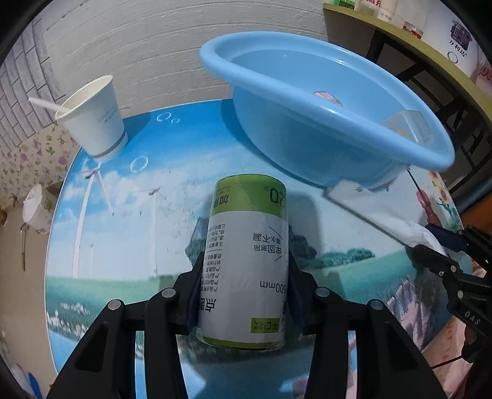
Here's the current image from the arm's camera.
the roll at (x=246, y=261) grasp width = 4.2cm
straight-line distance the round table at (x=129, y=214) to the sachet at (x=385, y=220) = 22.6cm
